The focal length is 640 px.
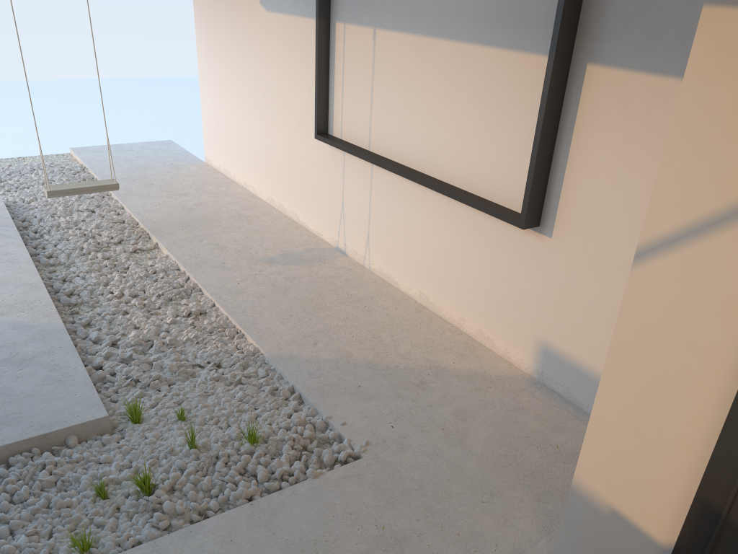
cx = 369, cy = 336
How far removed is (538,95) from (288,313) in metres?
1.77

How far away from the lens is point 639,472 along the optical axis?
70.4 inches

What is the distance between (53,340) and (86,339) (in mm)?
201

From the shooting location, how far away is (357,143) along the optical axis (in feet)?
13.2

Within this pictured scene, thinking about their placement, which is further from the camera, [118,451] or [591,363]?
[591,363]

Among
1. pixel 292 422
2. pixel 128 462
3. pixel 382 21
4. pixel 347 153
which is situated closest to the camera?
pixel 128 462

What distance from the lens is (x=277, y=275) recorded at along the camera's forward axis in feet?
13.6

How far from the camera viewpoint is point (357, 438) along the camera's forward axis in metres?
2.73

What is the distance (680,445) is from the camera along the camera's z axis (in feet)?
5.43

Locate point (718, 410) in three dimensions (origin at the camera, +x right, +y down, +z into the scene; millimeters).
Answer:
(849, 177, 1544)

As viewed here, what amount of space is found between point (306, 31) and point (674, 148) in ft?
11.2

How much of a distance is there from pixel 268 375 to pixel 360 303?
0.89m

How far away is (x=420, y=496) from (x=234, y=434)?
0.83 m

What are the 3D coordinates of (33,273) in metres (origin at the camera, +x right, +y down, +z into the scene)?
(-2.03, -0.38, 3.84)

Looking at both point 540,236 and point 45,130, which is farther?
point 45,130

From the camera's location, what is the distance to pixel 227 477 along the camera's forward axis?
2445 mm

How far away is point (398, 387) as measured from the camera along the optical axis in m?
3.09

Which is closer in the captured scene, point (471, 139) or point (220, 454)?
point (220, 454)

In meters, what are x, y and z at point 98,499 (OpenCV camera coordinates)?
(-1.01, 0.60, 2.37)

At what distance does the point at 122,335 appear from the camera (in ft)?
11.4

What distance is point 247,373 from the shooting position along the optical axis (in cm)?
318

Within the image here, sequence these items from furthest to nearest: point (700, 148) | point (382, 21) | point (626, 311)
point (382, 21), point (626, 311), point (700, 148)

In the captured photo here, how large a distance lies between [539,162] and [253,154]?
3.28 metres
